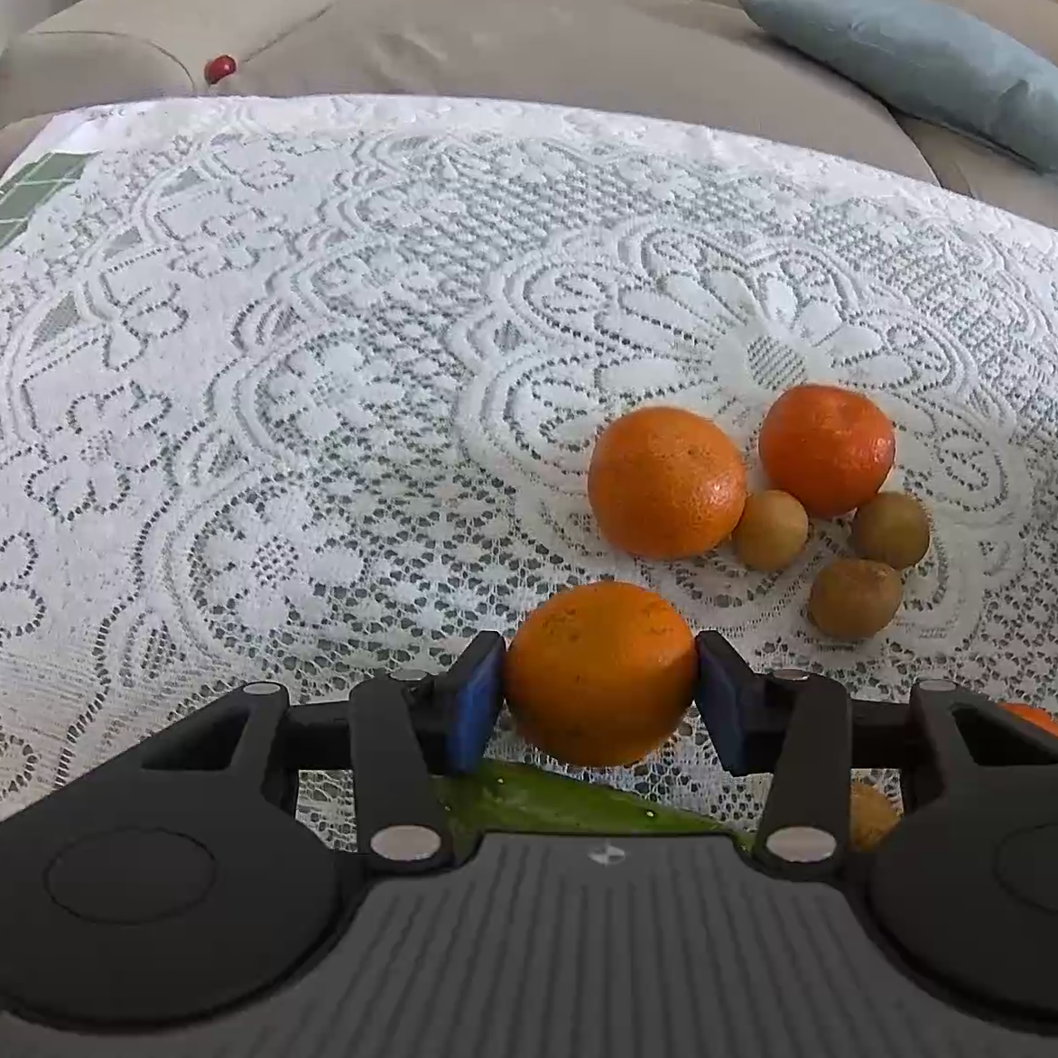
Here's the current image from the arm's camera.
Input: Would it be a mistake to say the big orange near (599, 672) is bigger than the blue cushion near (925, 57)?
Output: yes
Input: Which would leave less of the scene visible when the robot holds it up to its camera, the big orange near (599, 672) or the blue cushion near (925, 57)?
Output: the blue cushion
